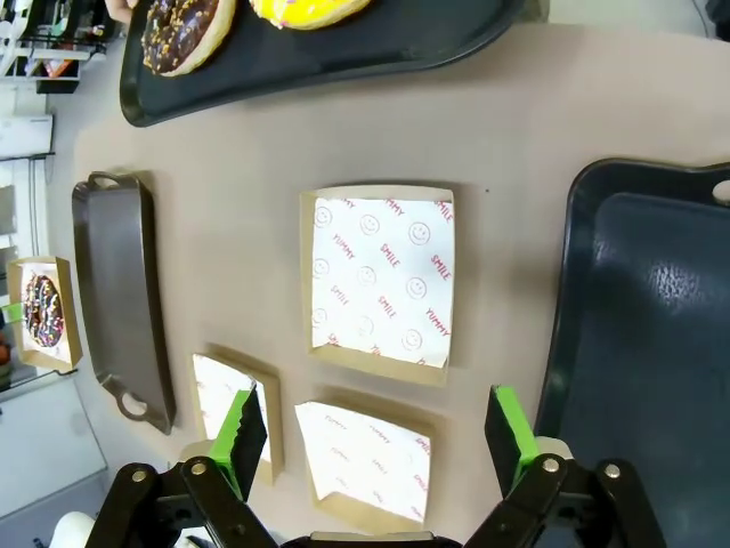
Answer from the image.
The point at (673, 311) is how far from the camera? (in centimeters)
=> 22.5 cm or so.
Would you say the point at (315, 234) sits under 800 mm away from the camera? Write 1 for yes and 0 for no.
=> 1
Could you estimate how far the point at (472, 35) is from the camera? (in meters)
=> I'd estimate 0.245 m.
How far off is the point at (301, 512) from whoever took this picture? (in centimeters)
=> It's about 47.0 cm away.
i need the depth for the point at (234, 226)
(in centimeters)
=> 42.3 cm, roughly.
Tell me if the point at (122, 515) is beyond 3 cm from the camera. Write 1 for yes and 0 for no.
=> 1
